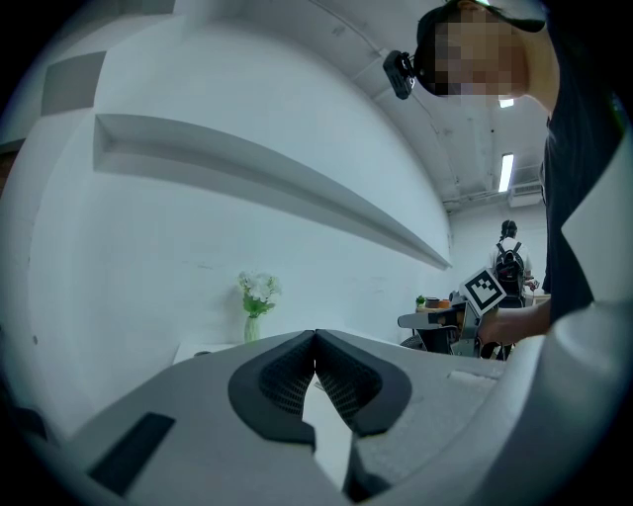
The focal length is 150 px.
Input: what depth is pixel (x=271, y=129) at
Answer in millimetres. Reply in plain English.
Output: About 480 millimeters.
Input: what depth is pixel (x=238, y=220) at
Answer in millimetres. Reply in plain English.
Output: About 547 millimeters.
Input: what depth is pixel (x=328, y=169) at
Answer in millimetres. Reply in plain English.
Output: About 636 millimeters.
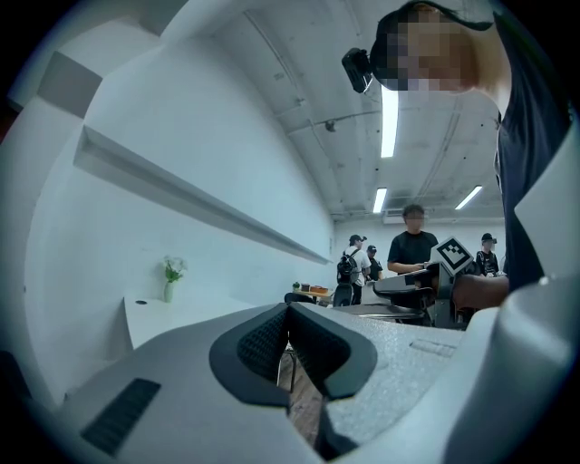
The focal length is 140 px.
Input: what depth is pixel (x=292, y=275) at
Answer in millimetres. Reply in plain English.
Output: About 2152 millimeters.
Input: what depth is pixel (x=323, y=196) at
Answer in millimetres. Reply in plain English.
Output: About 3464 millimeters.
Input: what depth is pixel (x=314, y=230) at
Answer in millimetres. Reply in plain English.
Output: About 2741 millimeters.
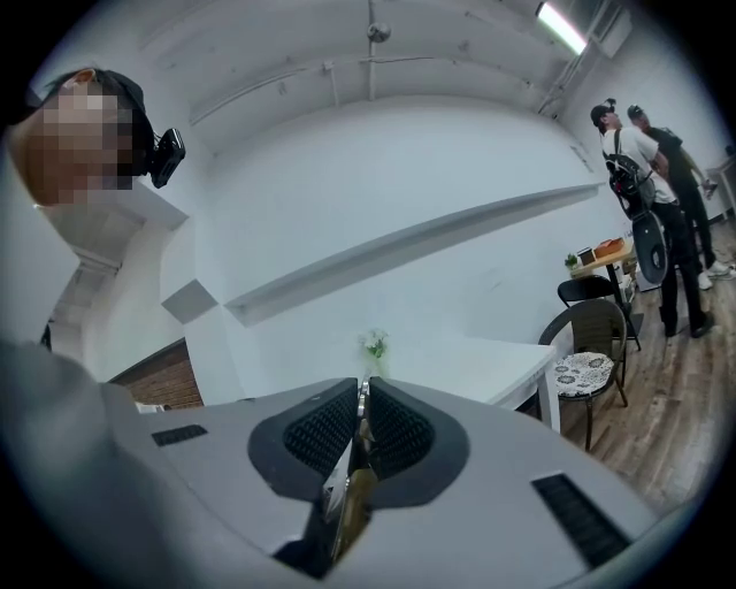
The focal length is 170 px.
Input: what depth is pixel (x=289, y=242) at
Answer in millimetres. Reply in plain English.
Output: About 951 millimeters.
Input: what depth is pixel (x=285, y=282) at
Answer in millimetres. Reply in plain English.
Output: About 1021 millimeters.
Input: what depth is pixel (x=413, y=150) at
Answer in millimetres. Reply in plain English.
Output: About 1040 millimeters.
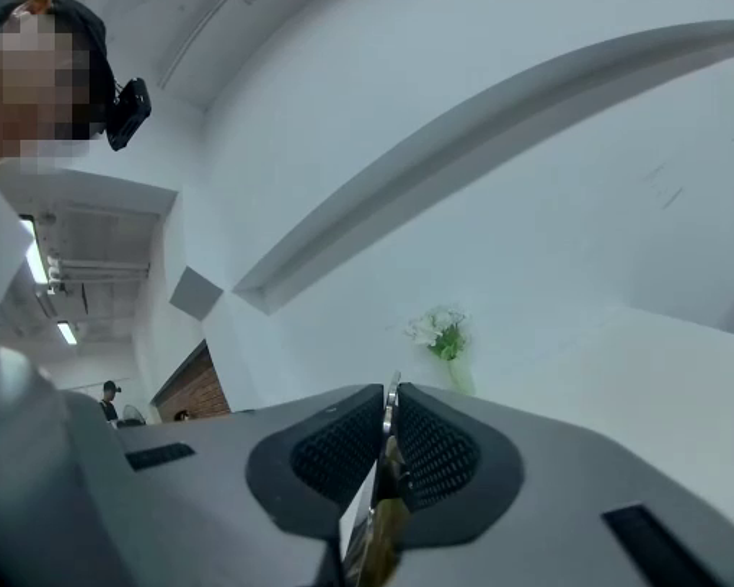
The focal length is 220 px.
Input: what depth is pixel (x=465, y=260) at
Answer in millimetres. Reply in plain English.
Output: About 609 millimeters.
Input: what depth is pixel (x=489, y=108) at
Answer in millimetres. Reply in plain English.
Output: About 456 millimeters.
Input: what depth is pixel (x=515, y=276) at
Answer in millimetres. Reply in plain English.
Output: About 538 millimeters.
